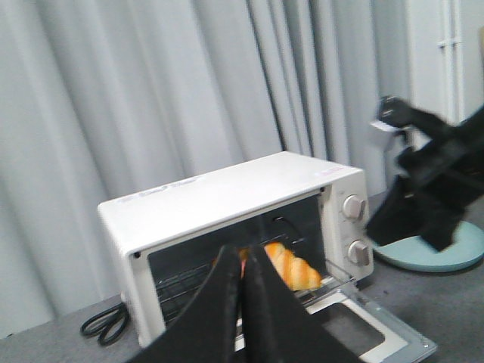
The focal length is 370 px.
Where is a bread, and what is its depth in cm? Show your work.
Position in the image: (299, 276)
Opposite edges: (267, 244), (312, 288)
Size in the image = √((312 − 267)² + (288 − 244)²) = 63 px
Physical size ≈ 8.2 cm
Distance from the camera = focal length × physical size / size in the image = 370 × 8.2 / 63 = 48.2 cm
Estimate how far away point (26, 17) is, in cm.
57.6
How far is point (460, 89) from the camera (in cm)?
100.3
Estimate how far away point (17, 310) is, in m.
0.63
